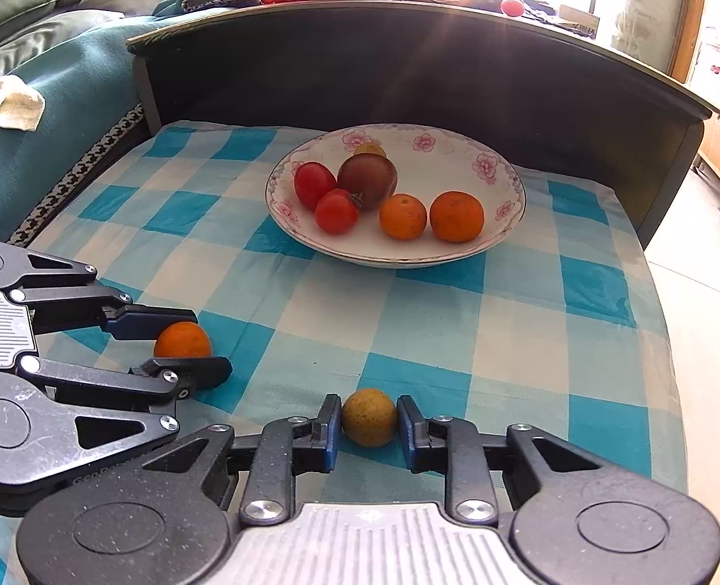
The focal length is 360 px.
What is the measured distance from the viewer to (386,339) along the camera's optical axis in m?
0.192

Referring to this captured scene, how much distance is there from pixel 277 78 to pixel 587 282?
1.107 feet

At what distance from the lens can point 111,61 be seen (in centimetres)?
30.2

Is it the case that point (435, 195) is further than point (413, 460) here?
Yes

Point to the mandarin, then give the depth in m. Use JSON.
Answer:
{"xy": [182, 339], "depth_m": 0.161}

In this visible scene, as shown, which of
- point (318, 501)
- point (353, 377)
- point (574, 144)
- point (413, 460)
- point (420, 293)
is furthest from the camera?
point (574, 144)

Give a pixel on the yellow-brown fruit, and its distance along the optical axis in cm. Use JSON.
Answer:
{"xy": [369, 417], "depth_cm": 12.4}

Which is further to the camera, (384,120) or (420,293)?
(384,120)

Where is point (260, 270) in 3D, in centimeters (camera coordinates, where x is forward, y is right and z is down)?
(23.2, -6.6, -1.5)

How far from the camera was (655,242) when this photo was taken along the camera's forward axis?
685 millimetres

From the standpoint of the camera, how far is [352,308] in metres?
0.207

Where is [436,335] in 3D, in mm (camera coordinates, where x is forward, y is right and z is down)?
(192, 41, 23)

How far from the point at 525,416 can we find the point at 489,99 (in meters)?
0.265

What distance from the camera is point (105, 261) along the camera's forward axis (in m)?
0.246

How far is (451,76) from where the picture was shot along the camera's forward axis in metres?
0.270

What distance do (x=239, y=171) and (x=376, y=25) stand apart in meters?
0.183

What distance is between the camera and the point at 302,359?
0.186 meters

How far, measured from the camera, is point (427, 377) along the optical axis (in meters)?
0.175

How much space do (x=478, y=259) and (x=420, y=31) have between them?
202 mm
